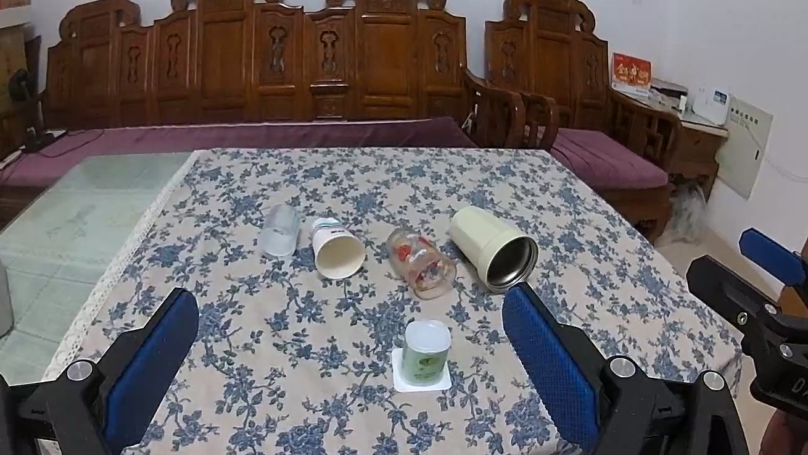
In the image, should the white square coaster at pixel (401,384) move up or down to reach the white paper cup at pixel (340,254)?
up

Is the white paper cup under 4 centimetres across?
no

